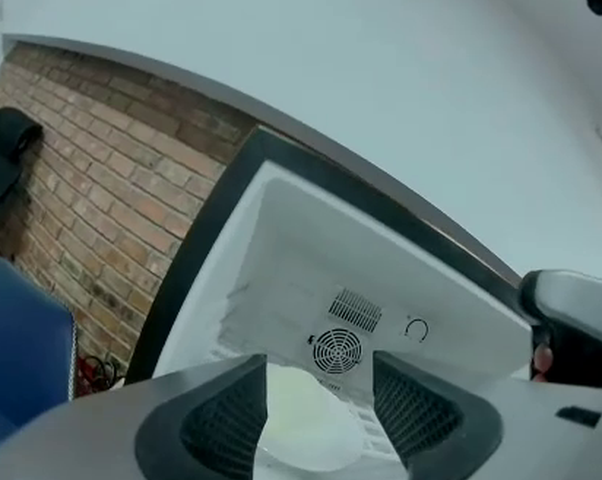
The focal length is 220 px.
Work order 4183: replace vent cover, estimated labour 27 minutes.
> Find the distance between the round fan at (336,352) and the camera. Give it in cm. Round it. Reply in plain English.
Close to 33 cm.
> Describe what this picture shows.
A gripper with two dark, textured fingers holds a pale, rounded object in front of an open white-lined compartment with vents at the back, with a brick wall behind it.
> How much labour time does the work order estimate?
The work order estimates 27 minutes of labour.
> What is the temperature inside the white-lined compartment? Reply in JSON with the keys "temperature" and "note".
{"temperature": null, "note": "The photo can't show how warm or cold the compartment is."}
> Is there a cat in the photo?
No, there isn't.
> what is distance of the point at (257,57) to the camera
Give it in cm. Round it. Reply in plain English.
It's roughly 46 cm from the lens.
